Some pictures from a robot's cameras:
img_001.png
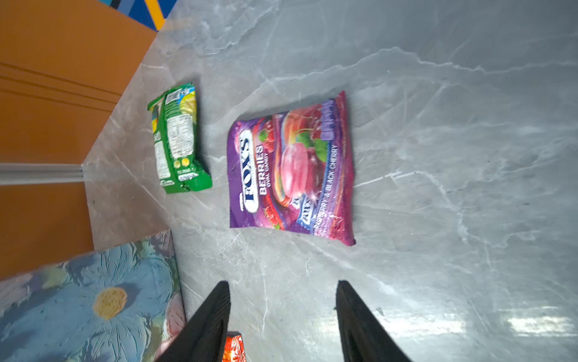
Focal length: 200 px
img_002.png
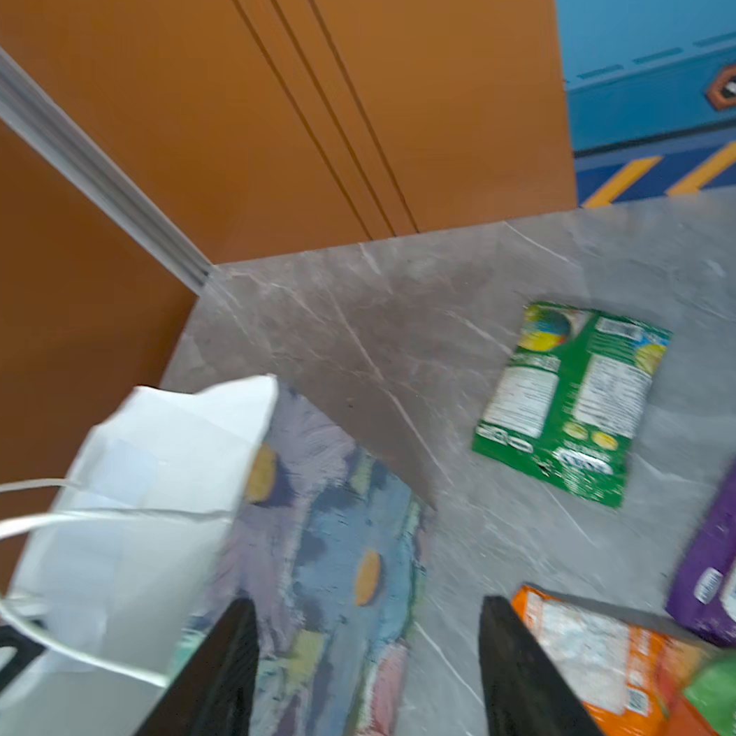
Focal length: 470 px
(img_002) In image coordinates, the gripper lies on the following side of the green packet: left.
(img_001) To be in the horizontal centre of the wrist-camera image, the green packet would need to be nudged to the right.
